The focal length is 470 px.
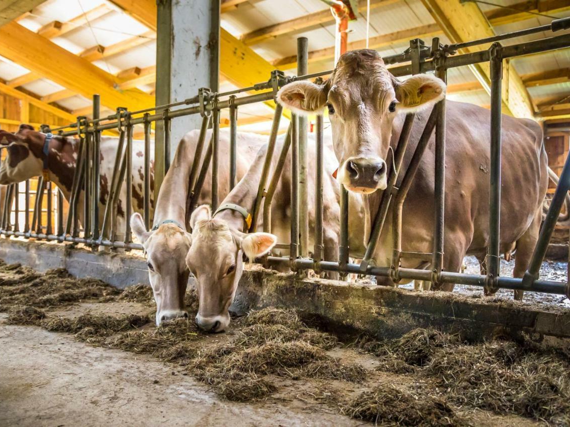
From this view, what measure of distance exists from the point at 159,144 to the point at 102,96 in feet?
35.9

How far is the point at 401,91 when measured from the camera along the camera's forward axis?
2609 millimetres

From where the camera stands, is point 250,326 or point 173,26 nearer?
point 250,326

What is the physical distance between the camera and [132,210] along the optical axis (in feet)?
21.0

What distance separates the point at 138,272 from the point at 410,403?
3304mm

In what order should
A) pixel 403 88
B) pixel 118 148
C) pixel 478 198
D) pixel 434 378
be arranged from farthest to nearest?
pixel 118 148 > pixel 478 198 > pixel 403 88 > pixel 434 378

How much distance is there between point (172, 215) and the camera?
3793mm

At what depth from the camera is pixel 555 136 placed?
13009 mm

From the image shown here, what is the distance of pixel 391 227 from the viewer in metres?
2.87

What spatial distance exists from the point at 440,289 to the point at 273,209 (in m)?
1.63

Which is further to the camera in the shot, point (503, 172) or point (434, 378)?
point (503, 172)

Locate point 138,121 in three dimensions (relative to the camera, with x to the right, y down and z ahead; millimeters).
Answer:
(-1480, -925, 4730)

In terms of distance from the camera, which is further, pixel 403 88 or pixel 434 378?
pixel 403 88

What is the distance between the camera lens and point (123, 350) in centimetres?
269

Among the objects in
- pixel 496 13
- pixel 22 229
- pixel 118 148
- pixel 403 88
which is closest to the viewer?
pixel 403 88

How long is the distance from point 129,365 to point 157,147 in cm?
298

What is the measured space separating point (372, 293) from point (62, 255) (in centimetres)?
414

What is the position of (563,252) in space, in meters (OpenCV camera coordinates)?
(5.62, 0.78, 9.40)

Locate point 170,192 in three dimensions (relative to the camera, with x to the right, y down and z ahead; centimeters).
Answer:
(-98, -18, 402)

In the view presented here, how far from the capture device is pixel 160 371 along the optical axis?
232 centimetres

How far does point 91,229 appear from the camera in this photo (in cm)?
552

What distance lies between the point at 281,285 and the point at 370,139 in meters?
1.32

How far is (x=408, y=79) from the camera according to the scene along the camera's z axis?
8.38 feet
